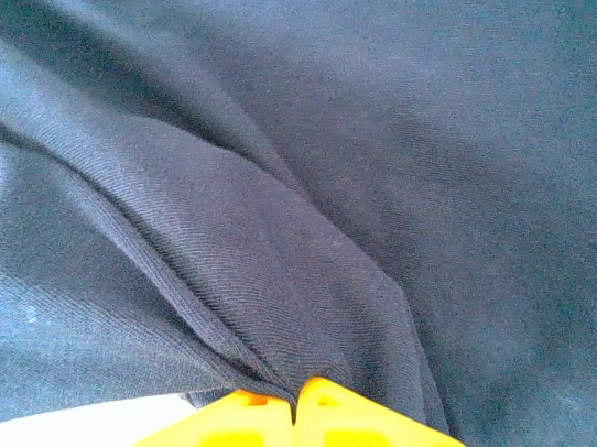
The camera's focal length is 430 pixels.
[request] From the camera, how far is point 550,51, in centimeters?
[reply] about 13.2 cm
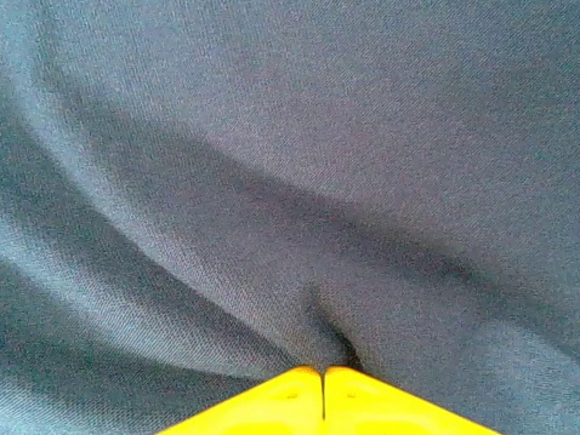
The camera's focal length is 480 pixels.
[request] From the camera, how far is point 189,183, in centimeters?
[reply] about 10.5 cm
